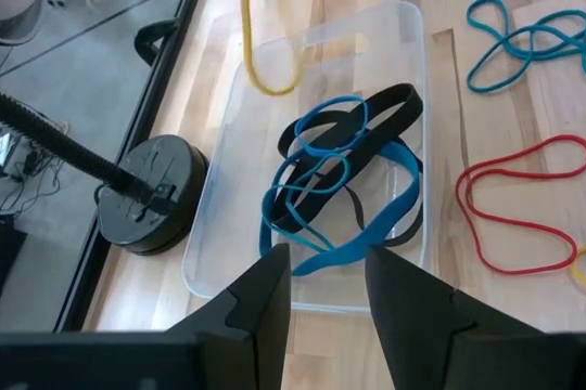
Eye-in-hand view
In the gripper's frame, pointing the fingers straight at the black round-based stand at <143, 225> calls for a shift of 15 centimeters left and 8 centimeters down.
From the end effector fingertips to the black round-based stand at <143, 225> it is 26 centimeters.
